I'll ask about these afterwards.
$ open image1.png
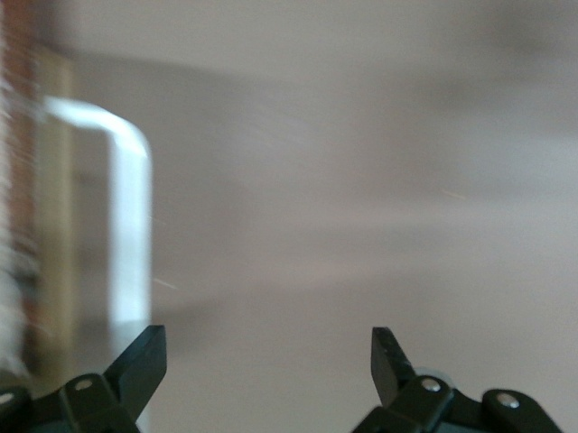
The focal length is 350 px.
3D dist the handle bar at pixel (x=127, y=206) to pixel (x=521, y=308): 472 millimetres
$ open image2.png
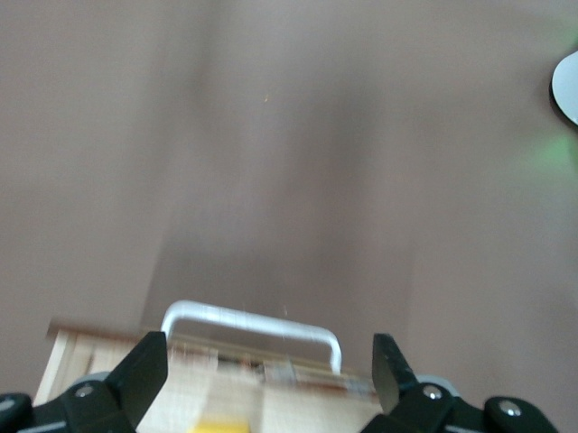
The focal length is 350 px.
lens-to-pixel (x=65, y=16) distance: 557 millimetres
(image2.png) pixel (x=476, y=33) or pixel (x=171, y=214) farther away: pixel (x=476, y=33)
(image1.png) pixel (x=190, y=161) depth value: 302 millimetres
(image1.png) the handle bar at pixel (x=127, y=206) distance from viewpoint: 288 millimetres
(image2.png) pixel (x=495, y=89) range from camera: 565 millimetres
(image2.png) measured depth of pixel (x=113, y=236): 483 millimetres
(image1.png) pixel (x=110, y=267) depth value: 287 millimetres
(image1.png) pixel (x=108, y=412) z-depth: 89 millimetres
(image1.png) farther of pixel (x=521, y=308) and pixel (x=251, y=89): pixel (x=521, y=308)
